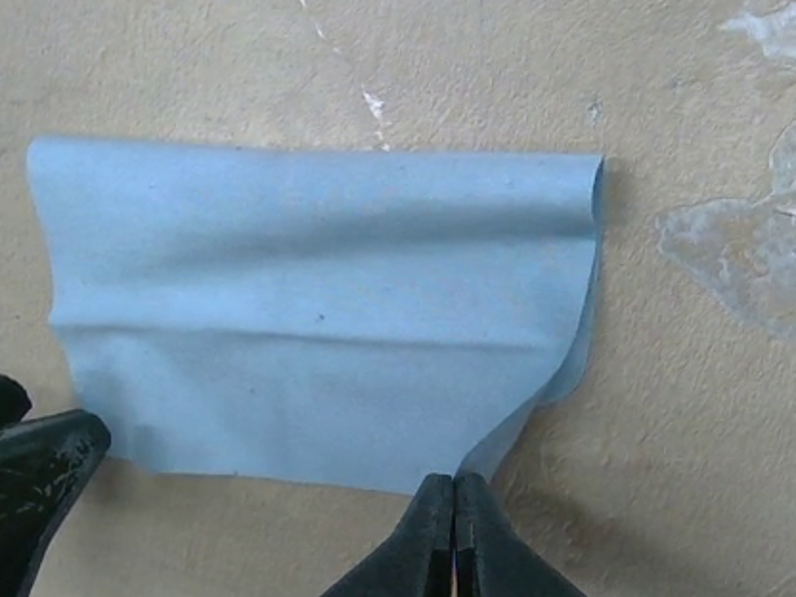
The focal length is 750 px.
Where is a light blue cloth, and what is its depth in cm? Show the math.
Position in the image: (360, 318)
Opposite edges: (304, 482), (316, 153)
Apparent size = √((316 − 304)² + (482 − 153)²) = 329 px
True size ≈ 7.6 cm
Depth = focal length × true size / apparent size = 750 × 7.6 / 329 = 17.3 cm
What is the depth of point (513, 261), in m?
0.153
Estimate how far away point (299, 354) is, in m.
0.174
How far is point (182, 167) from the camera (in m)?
0.170
